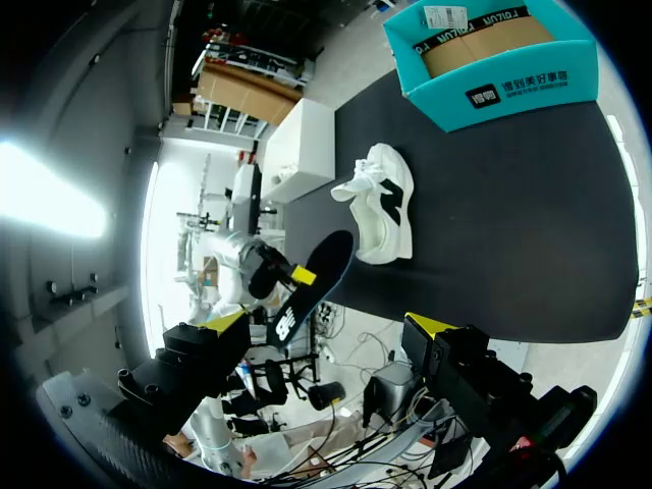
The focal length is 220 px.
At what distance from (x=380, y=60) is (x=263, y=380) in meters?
4.87

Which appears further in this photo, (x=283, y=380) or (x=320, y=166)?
(x=283, y=380)

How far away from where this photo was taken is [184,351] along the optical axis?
0.07 meters

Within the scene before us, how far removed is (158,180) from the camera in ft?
12.16

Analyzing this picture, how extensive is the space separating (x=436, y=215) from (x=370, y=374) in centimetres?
155.2

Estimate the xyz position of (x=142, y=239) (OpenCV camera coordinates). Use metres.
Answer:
(-3.984, -0.013, 3.367)

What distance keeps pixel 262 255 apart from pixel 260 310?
2.33 metres

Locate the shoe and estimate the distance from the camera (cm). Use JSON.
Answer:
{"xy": [382, 199], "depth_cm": 42.7}

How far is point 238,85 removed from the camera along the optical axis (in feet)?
8.16

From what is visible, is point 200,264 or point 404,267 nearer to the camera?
point 404,267

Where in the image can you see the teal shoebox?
(498,61)

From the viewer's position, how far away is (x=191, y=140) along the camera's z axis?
4008 mm

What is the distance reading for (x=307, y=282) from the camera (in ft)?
1.29

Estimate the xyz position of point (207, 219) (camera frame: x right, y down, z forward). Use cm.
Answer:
(-103.4, -18.0, 164.8)

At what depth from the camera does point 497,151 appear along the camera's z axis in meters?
0.28

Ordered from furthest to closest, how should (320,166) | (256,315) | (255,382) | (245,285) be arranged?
(256,315)
(255,382)
(320,166)
(245,285)

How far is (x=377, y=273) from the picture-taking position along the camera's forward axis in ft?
1.74

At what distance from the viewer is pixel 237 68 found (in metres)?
2.33

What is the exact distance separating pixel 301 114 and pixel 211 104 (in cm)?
410.9
